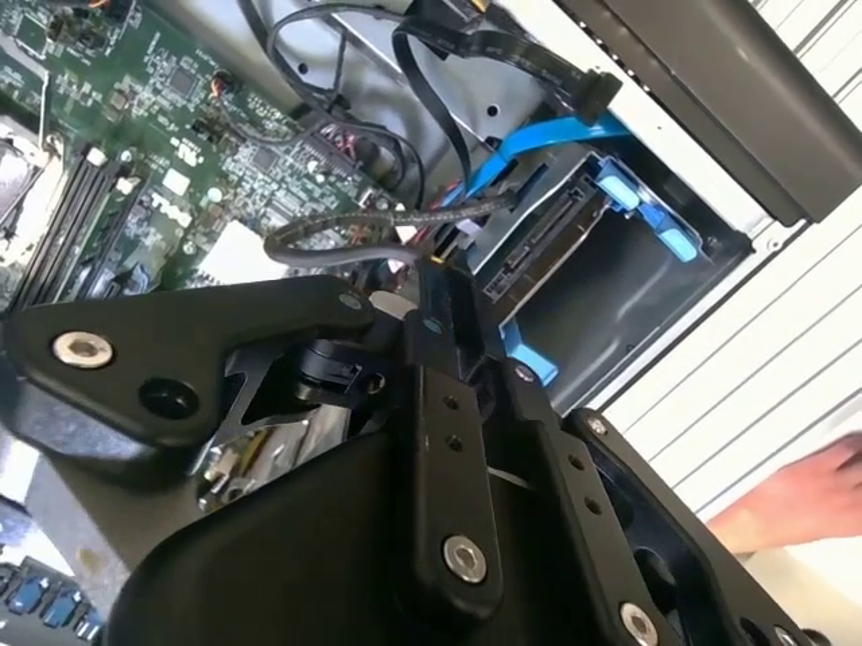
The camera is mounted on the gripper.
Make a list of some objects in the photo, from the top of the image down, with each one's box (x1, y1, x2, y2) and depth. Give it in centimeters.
green motherboard: [0, 0, 391, 308]; 32.8 cm
blue flat cable: [440, 113, 628, 206]; 17.7 cm

